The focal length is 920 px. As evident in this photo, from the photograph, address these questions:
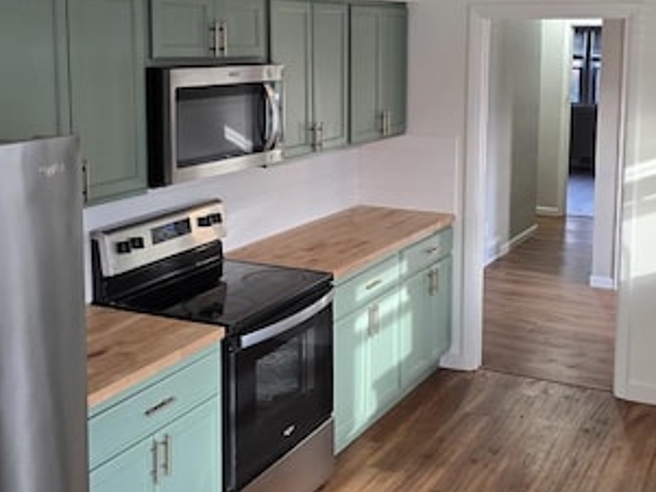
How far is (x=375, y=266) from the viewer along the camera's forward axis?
4258 millimetres

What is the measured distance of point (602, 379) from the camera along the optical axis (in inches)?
201

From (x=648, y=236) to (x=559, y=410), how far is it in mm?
996

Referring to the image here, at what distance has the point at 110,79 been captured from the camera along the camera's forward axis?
296 centimetres

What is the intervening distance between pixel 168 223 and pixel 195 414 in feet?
2.73

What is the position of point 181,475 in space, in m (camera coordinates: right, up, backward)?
(-0.46, -0.73, -3.07)

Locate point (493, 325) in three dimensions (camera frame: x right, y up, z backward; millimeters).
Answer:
(1085, -514, -6036)

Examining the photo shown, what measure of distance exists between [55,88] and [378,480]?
7.25 feet

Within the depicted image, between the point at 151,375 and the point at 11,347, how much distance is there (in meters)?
0.74

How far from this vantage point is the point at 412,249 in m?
4.64

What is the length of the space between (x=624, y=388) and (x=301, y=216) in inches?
75.2

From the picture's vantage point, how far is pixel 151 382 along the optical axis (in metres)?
2.86

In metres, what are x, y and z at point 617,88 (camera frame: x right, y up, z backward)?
(2.29, 1.24, -7.06)

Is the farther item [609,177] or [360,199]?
[609,177]

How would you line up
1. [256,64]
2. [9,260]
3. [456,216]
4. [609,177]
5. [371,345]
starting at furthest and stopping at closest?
[609,177] → [456,216] → [371,345] → [256,64] → [9,260]

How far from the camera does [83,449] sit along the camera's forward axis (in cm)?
241

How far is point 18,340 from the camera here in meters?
2.14

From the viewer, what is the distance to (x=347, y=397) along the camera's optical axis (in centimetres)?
414

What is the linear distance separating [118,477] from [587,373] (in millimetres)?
3197

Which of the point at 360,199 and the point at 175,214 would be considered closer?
the point at 175,214

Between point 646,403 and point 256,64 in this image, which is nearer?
point 256,64

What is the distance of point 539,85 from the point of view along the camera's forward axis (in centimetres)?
836

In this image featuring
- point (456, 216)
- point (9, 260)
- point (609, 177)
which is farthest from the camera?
point (609, 177)
